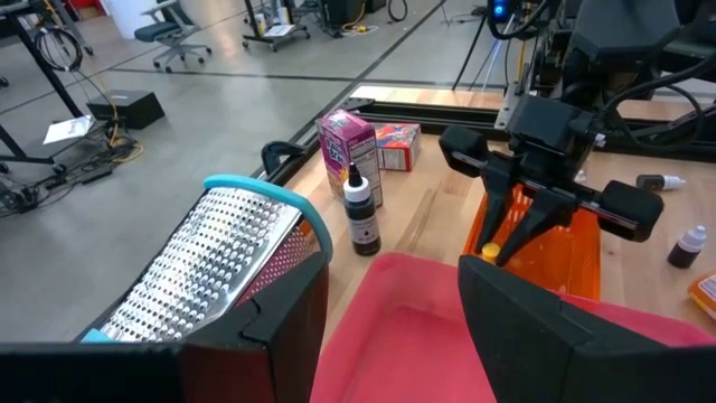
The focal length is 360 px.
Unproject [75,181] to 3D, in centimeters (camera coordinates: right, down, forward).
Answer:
(-196.6, -16.0, 246.7)

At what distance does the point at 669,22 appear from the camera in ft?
0.808

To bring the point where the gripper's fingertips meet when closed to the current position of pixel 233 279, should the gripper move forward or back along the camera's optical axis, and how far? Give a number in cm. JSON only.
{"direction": "forward", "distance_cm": 19.6}

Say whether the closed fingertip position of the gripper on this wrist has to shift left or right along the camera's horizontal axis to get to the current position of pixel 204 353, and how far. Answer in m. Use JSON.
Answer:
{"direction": "left", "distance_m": 0.027}

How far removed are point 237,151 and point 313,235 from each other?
233.6cm

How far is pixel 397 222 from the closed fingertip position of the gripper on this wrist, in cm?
36.1

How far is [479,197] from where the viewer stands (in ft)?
1.584

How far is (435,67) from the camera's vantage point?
3.160 meters

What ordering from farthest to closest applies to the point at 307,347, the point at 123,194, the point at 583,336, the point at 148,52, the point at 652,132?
the point at 148,52 → the point at 123,194 → the point at 652,132 → the point at 307,347 → the point at 583,336

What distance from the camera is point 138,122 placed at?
115.94 inches

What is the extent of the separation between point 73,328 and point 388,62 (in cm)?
305.2

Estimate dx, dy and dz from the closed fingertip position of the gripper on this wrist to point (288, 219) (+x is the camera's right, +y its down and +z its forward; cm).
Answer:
(-7.8, -0.5, 22.9)

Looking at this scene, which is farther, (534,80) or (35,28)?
(35,28)

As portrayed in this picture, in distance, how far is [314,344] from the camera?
89 millimetres

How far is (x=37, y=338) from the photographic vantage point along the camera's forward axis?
153.3 centimetres

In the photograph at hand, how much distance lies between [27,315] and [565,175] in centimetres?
222.4

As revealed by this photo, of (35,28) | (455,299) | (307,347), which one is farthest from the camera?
(35,28)

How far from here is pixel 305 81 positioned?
3324mm

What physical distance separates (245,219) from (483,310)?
28.3cm

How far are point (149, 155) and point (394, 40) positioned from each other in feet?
8.689

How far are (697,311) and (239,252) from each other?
41.4 centimetres

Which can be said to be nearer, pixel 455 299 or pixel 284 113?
pixel 455 299

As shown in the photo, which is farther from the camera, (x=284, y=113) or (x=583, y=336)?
(x=284, y=113)

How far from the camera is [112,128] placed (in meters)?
2.815

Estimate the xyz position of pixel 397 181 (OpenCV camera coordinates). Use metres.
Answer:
(0.054, -0.034, 0.534)

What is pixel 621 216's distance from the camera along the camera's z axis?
0.901 feet

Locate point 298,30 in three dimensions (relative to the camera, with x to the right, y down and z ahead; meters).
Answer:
(-0.784, -2.171, 4.492)
